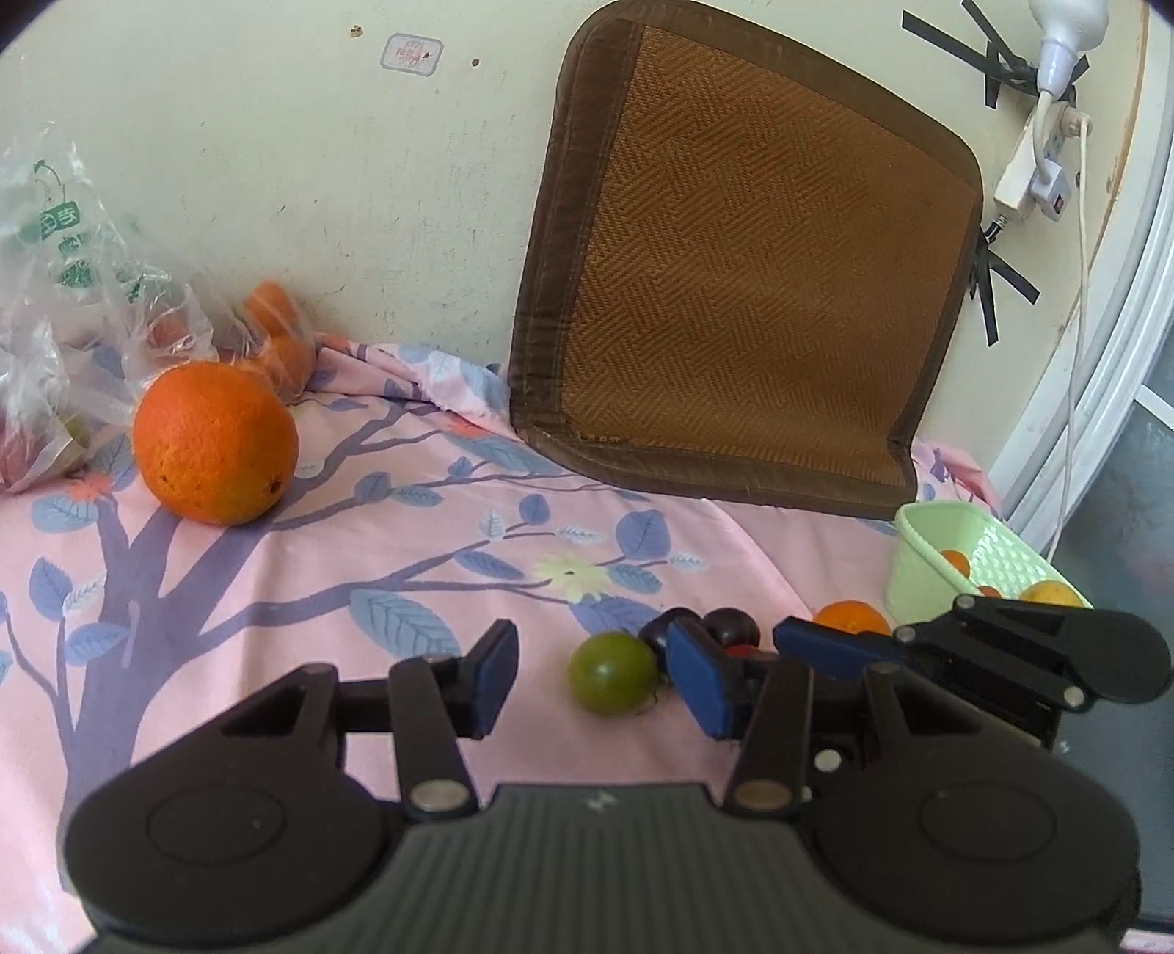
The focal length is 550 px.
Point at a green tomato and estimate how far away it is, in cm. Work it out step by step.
Location: (613, 674)
Opposite edges: (607, 632), (618, 715)
Size in the image = sqrt((618 - 607)^2 + (715 - 632)^2) = 84 px
Physical size ≈ 2.7 cm
Depth = focal length * physical size / size in the image = 550 * 2.7 / 84 = 17.7 cm
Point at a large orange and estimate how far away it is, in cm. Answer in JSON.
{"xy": [213, 439], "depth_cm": 15.6}
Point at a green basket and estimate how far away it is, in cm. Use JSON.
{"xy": [923, 584], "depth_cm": 25.7}
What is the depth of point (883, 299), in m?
0.381
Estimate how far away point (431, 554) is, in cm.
21.4
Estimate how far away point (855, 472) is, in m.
0.434
